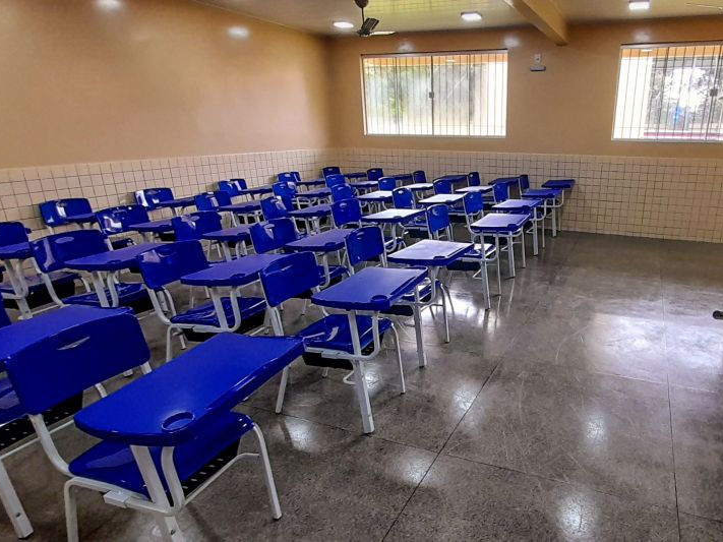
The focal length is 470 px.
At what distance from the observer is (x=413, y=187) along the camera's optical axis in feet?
20.6

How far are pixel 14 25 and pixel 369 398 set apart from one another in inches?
189

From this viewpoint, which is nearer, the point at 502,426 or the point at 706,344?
the point at 502,426

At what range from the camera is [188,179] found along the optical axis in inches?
247

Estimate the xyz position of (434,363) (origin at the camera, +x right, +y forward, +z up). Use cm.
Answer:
(50, 324, -63)

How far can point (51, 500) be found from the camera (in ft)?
6.88

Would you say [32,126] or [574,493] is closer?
[574,493]

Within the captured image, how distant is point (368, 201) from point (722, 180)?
184 inches

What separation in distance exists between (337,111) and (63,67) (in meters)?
4.84

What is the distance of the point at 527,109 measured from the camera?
7.29m

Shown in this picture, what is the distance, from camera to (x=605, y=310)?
13.4 ft

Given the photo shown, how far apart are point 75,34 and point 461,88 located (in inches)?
216

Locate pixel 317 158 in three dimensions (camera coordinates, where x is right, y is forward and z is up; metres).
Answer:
(-0.80, 8.60, 2.06)

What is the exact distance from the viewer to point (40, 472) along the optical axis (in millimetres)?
2287

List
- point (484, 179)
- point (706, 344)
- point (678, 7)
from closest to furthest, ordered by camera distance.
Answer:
1. point (706, 344)
2. point (678, 7)
3. point (484, 179)

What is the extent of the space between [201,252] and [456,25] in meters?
5.84

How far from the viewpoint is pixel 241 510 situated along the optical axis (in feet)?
6.60

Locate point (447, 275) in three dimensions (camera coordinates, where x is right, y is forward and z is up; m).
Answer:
(0.95, 5.25, -0.04)

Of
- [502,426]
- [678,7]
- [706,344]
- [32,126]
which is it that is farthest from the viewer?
[678,7]

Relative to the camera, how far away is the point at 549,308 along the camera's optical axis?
13.7ft

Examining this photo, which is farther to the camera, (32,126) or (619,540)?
(32,126)

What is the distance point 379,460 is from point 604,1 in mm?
5558

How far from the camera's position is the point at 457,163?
8012 millimetres
